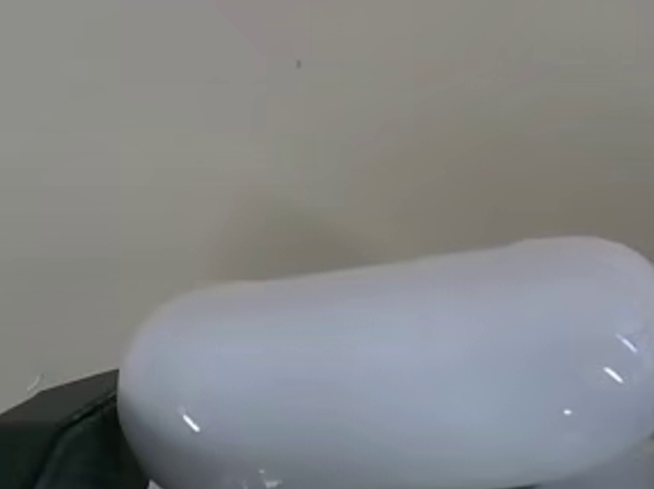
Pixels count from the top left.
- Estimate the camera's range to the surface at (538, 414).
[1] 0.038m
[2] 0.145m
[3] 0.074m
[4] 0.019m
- 3
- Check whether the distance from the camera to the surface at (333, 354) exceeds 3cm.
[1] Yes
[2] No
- 1
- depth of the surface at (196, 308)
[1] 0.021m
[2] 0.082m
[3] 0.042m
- 2
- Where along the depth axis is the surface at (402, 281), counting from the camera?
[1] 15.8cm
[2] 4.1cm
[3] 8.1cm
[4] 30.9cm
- 3
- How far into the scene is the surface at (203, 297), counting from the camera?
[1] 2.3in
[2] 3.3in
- 2
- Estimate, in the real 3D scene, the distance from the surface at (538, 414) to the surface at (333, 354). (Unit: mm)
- 18mm
